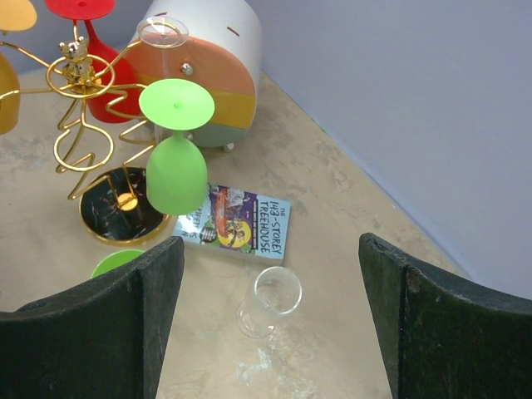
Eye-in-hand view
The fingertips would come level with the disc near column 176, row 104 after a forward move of 21.3 centimeters.
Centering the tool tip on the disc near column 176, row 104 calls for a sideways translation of 9.8 centimeters left.
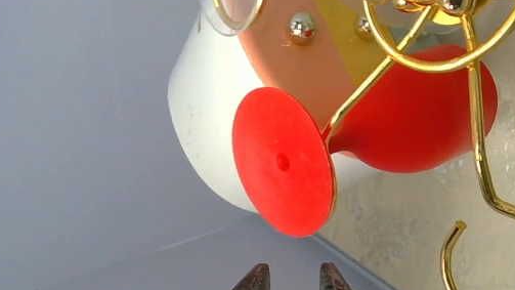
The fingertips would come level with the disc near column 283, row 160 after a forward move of 6.6 centimeters.
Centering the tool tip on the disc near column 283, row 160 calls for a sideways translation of 0.8 centimeters left.
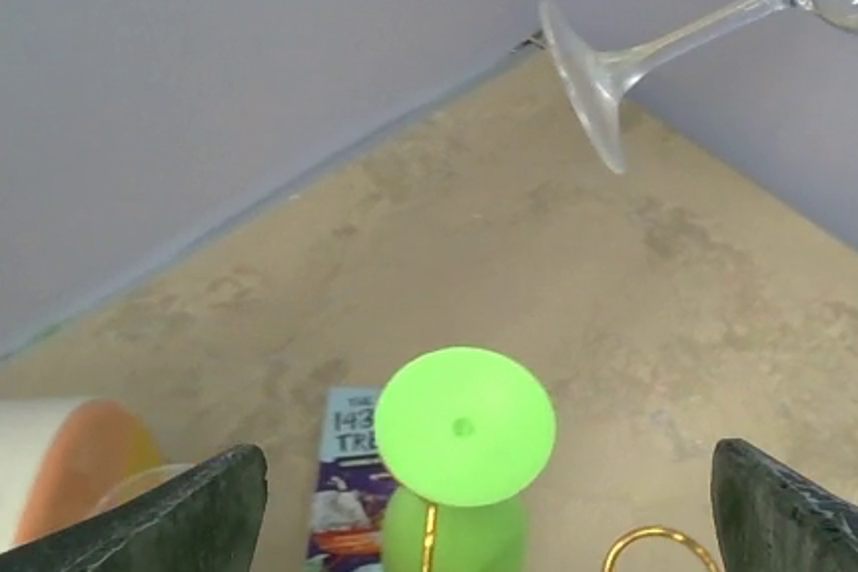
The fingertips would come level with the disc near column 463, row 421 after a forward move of 11.0 centimeters.
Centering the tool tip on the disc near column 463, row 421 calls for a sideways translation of 1.8 centimeters left.
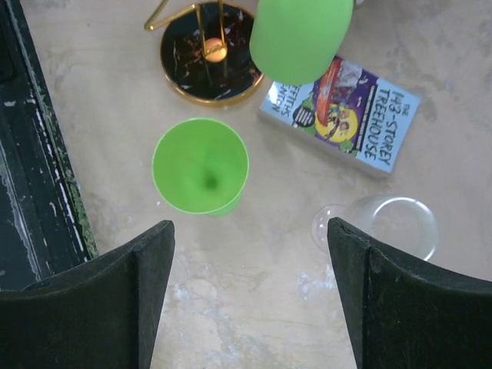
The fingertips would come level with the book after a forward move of 26.4 centimeters.
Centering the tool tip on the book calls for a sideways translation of 14.3 centimeters right.
